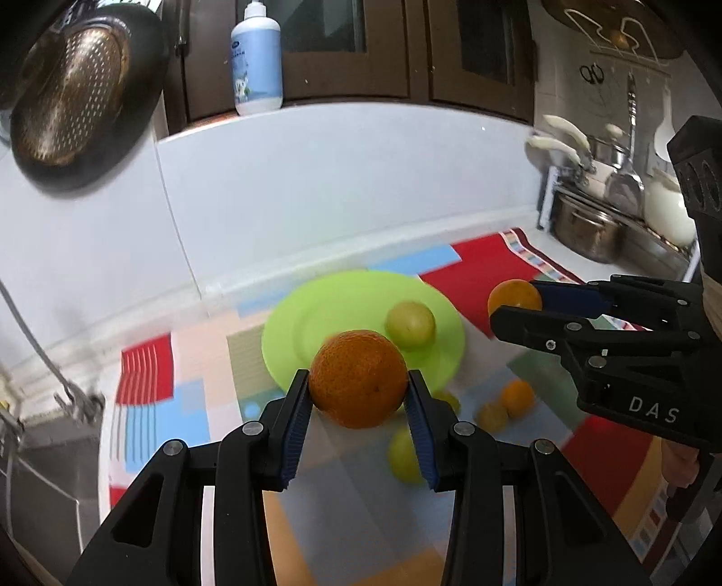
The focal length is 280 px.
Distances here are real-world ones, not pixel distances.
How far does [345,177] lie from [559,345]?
1.033ft

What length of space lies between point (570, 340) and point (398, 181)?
339 mm

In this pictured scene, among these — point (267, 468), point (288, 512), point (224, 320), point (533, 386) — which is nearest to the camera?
point (267, 468)

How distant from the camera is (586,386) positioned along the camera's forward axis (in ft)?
0.220

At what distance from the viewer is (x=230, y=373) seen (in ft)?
0.894

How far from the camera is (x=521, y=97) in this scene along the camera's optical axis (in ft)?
1.386

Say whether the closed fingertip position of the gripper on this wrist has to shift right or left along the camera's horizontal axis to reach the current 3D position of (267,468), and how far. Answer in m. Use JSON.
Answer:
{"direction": "left", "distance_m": 0.025}

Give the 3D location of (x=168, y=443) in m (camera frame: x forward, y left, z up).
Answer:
(0.063, 0.058, -0.042)

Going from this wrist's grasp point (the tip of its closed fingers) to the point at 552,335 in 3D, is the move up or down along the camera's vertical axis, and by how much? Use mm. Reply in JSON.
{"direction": "up", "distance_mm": 22}

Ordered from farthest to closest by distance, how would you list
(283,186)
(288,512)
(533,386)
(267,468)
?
1. (283,186)
2. (533,386)
3. (288,512)
4. (267,468)

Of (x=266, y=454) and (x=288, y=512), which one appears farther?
(x=288, y=512)

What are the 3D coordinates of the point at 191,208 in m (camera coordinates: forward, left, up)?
(0.262, 0.191, 0.112)

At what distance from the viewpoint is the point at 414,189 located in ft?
1.258

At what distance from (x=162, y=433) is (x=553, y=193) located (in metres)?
0.801

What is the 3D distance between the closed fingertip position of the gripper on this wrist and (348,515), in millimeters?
123

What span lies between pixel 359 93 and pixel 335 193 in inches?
6.87

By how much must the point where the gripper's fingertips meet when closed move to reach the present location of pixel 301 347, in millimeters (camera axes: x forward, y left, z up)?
(161, 60, -9)

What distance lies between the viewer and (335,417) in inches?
3.90

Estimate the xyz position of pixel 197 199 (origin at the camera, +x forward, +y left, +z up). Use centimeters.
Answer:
(26.0, 18.2, 12.2)

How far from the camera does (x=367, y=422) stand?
10.0cm

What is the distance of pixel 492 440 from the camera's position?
67 millimetres

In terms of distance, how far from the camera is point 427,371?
25.3 cm

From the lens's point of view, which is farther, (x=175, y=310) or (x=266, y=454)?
(x=175, y=310)

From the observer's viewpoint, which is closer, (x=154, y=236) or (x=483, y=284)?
(x=154, y=236)

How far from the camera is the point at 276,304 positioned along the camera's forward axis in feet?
1.151

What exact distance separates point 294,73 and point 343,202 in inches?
8.14

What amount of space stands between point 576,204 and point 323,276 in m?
0.542
